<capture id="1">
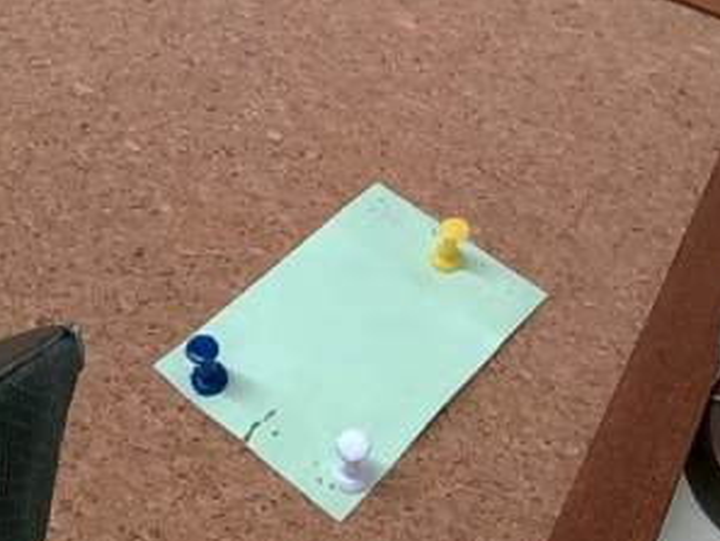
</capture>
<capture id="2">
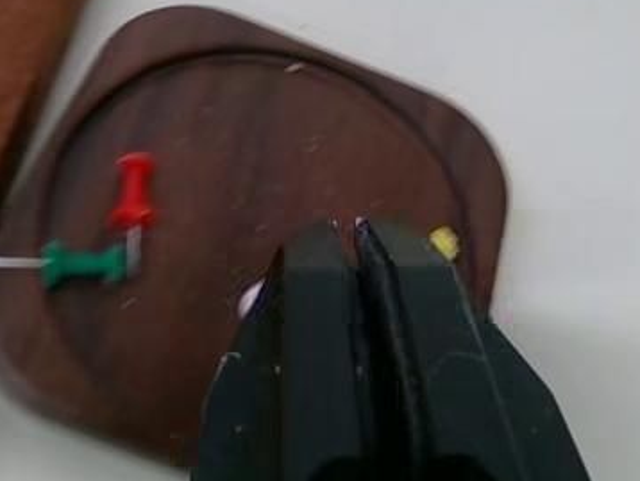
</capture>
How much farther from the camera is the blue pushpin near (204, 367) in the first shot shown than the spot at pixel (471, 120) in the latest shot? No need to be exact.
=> 3 cm
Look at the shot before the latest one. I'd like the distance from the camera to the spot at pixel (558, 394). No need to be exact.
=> 20 cm
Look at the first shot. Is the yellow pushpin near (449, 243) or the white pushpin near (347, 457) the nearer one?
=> the white pushpin
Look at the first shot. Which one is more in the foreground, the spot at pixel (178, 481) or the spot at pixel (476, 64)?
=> the spot at pixel (178, 481)
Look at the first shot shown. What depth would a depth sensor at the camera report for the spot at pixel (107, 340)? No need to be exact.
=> 20 cm
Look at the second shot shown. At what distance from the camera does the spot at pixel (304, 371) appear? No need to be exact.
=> 7 cm
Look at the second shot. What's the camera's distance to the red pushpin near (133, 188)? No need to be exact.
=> 13 cm
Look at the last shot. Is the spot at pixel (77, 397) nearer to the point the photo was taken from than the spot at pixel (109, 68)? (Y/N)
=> Y
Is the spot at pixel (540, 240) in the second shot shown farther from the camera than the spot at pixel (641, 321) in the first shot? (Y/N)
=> N
